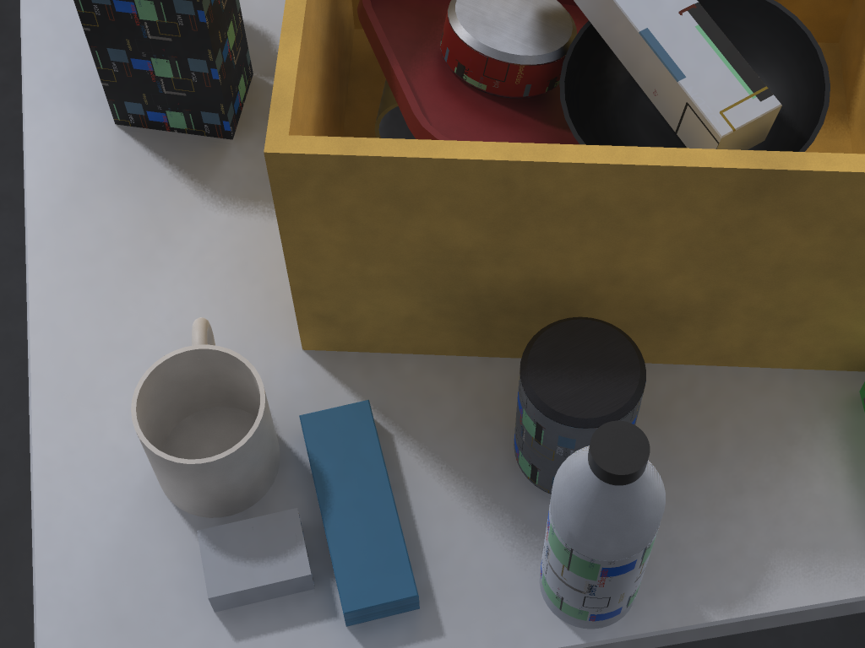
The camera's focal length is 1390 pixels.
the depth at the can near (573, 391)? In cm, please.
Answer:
80.5 cm
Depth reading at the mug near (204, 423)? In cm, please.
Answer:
91.7 cm
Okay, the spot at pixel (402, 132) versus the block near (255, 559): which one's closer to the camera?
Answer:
the block near (255, 559)
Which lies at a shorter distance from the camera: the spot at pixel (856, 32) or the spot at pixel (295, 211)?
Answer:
the spot at pixel (295, 211)
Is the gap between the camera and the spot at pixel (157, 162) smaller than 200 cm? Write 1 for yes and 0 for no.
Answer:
1
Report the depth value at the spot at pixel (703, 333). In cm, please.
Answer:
90.2 cm
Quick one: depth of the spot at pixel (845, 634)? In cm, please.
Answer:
177.1 cm
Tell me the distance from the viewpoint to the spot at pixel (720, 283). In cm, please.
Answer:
84.9 cm
